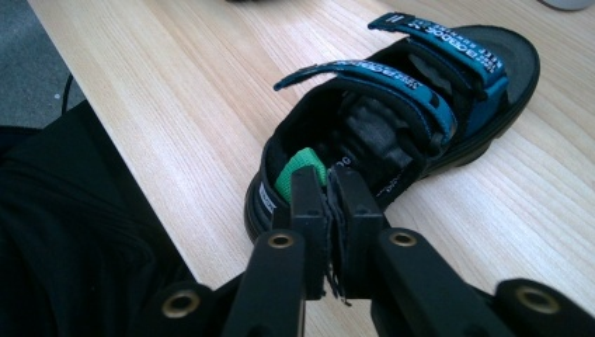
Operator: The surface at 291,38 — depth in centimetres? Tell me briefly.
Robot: The depth of the surface at 291,38 is 23.7 cm.
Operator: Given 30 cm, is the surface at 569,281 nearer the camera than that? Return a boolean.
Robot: True
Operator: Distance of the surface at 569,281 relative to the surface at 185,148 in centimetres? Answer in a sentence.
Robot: The vector from the surface at 185,148 to the surface at 569,281 has a length of 24.4 cm.
